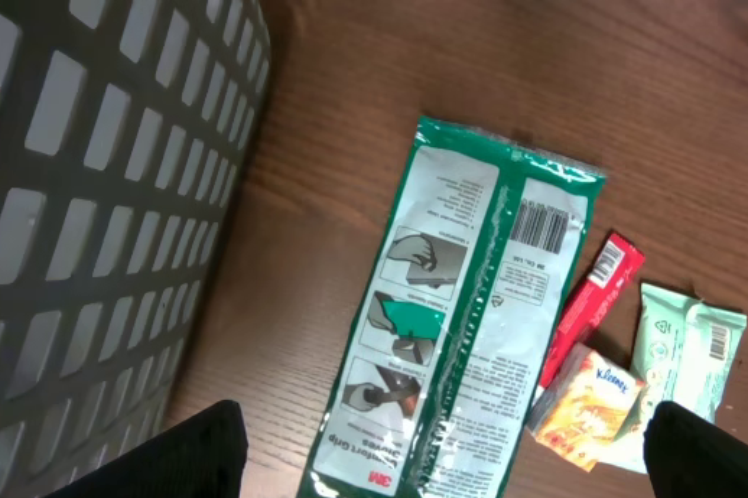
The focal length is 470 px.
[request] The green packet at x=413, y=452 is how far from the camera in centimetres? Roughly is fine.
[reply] 32 centimetres
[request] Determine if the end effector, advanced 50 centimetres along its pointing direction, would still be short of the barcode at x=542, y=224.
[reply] nope
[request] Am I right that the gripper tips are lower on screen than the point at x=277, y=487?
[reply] nope
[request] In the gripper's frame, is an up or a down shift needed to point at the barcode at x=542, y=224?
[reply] down
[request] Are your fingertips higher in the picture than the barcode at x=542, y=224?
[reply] nope
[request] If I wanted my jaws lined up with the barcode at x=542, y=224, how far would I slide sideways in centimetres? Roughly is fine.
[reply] right 7 centimetres
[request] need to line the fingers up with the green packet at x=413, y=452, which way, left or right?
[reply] left
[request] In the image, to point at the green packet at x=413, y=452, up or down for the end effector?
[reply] down
